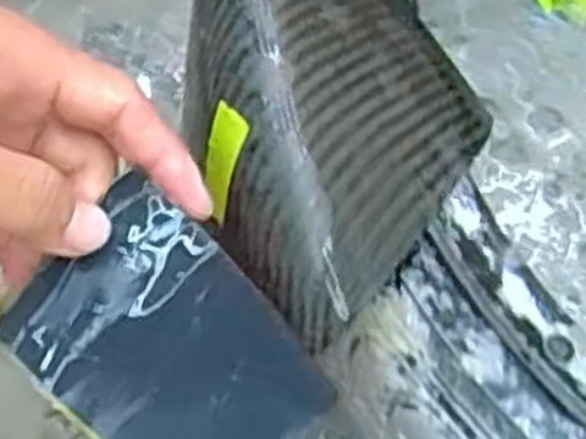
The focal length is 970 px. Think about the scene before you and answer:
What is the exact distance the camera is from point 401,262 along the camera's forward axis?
357mm

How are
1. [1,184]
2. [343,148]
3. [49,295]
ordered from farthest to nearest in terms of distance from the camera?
[343,148] → [49,295] → [1,184]

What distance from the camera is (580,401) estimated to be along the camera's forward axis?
1.132 feet

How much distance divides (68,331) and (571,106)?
0.41 metres

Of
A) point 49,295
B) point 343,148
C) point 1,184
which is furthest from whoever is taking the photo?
point 343,148

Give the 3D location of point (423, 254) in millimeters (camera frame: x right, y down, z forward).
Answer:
(49, 13, 360)

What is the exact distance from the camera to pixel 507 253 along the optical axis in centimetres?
37.0

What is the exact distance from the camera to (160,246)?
0.32 meters

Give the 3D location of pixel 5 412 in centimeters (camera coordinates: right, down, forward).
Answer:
(-17.1, 11.5, 58.4)

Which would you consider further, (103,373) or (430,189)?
(430,189)

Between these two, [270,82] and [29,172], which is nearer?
[29,172]

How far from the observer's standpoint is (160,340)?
1.043 feet

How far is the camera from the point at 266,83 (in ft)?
1.12

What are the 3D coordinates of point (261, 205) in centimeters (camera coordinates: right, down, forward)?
(-1.1, -0.5, 34.2)

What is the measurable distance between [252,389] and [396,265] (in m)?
0.07

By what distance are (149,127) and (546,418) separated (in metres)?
0.17

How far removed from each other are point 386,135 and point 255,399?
106 mm

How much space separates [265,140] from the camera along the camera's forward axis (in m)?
0.34

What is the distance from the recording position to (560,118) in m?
0.62

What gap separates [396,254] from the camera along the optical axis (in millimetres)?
355

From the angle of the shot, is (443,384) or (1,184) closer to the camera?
(1,184)

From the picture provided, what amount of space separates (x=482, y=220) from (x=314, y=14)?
104 mm
